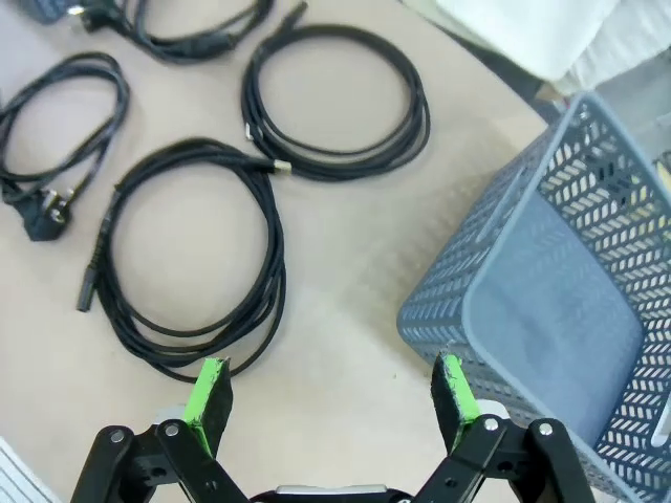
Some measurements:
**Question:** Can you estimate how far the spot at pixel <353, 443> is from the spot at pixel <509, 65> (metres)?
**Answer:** 0.414

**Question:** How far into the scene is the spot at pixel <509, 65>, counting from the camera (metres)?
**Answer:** 0.356

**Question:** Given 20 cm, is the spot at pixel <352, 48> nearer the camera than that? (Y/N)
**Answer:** N.

